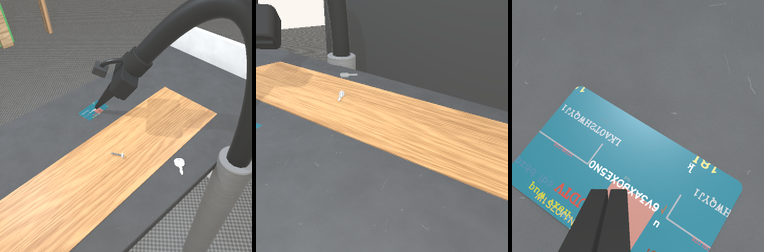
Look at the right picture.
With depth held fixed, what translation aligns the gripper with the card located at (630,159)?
Roughly 7 millimeters right and 6 millimeters up.
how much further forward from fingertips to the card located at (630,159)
Roughly 22 millimeters.
